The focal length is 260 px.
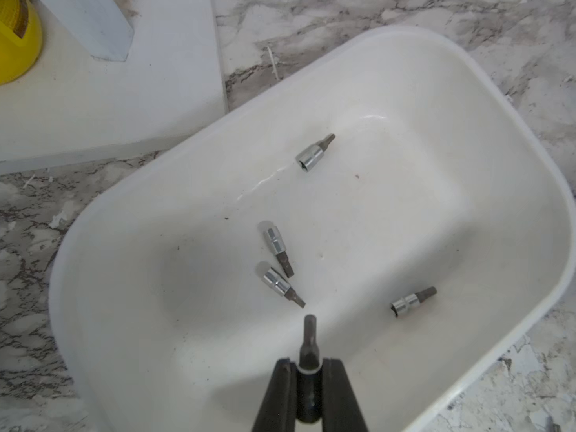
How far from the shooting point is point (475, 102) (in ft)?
0.489

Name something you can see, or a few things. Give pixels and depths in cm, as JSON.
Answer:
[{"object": "white storage box", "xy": [561, 211], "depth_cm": 12.9}]

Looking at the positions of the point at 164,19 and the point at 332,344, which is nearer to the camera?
the point at 332,344

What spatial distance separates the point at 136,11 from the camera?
209mm

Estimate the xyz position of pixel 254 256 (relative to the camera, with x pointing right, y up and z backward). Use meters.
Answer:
(-0.023, -0.027, -0.187)

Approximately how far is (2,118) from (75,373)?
0.174 m

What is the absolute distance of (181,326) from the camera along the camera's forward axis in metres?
0.179

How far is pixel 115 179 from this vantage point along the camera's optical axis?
20.0 centimetres

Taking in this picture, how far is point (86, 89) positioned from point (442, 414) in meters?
0.323

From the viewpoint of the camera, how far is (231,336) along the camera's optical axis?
0.582ft

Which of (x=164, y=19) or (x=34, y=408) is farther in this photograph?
(x=164, y=19)

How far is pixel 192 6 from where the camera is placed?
21.0cm

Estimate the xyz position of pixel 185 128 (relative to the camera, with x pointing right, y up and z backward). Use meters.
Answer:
(-0.071, 0.057, -0.192)

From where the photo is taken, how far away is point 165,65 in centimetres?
20.1

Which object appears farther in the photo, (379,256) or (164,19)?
(164,19)

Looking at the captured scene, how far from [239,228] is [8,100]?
174 mm

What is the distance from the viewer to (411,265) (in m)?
0.187

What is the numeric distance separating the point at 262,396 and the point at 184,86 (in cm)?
20.7
